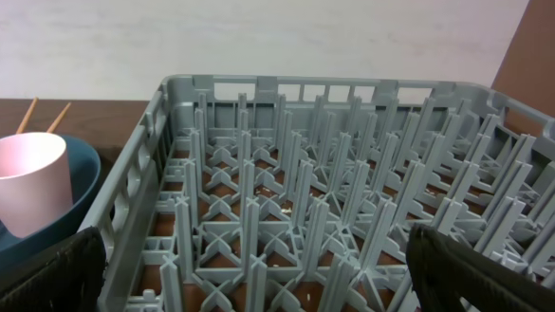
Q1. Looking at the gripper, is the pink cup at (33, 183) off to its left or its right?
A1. left

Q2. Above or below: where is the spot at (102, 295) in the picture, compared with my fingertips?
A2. below

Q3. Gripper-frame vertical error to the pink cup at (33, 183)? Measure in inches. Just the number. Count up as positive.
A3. -2.7

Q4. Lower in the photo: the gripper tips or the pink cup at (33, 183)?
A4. the gripper tips

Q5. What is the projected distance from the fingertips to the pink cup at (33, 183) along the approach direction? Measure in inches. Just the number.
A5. 5.7

